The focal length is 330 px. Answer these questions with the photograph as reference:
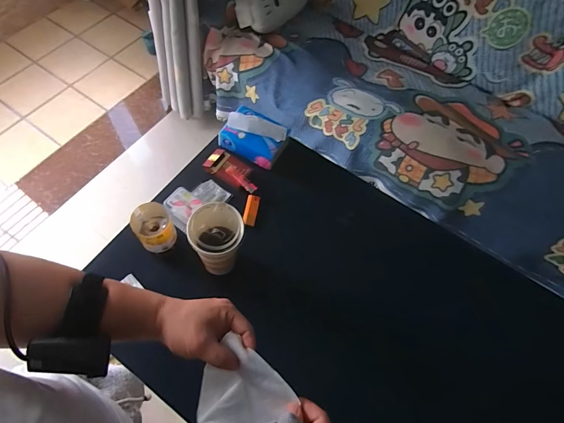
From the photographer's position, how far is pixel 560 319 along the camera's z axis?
708mm

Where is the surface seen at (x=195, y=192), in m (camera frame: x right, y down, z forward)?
(-0.189, -0.042, 0.701)

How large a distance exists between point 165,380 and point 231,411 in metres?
0.20

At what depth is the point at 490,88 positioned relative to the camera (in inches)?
57.10

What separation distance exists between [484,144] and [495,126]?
13.4cm

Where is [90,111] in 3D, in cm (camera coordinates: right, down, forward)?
(-98.9, -51.3, 161.1)

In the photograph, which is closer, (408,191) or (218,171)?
(218,171)

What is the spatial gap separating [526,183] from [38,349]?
1.42m

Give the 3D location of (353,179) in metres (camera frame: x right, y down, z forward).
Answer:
(0.156, -0.072, 0.758)

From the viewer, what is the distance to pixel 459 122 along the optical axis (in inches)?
51.97

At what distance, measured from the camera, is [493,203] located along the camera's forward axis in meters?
1.20

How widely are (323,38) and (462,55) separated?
56.3cm

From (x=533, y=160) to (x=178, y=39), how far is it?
1.39 metres

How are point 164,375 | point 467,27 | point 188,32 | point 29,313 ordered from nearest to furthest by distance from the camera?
point 29,313, point 164,375, point 188,32, point 467,27

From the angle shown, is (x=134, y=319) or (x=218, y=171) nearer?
(x=134, y=319)

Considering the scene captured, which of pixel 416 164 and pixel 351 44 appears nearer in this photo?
pixel 416 164

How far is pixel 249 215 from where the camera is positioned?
2.254 ft

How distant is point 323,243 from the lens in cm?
63.8

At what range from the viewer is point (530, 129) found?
1.35 m

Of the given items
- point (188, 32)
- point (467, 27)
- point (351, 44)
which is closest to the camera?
point (188, 32)

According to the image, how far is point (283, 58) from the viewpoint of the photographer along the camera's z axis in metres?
1.37

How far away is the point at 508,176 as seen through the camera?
1.23 m

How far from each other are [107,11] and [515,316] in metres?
2.47
